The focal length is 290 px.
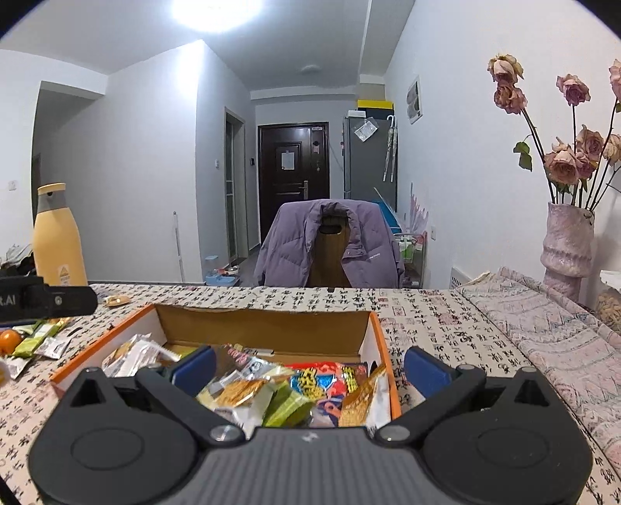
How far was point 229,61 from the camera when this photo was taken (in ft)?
9.03

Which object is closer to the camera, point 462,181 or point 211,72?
point 462,181

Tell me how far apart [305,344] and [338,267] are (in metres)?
0.83

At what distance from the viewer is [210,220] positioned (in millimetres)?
2960

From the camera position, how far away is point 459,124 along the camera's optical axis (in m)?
1.18

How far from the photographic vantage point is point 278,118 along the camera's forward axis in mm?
4186

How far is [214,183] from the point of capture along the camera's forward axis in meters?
3.01

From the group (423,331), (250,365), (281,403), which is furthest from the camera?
(423,331)

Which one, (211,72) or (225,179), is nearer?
(211,72)

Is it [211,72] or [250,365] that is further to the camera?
[211,72]

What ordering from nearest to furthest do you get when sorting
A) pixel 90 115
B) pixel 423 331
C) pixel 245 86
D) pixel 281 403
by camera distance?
1. pixel 281 403
2. pixel 423 331
3. pixel 90 115
4. pixel 245 86

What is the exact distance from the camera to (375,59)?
2521 mm

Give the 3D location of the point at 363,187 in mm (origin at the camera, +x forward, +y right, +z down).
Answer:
(2905, 544, -986)

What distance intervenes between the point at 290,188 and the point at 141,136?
265.1 centimetres

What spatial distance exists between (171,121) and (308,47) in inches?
69.92

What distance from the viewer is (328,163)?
4.44 m

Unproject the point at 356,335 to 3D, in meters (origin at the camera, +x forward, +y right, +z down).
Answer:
(0.380, 0.060, 0.072)

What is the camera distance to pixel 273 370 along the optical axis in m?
0.26

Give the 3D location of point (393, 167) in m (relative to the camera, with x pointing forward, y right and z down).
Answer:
(2.789, 0.860, -1.191)

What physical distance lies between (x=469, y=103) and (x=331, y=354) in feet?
4.40

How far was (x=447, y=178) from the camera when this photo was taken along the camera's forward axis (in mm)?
1463

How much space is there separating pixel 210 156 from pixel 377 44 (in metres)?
2.17

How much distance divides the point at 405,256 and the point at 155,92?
292.5 cm
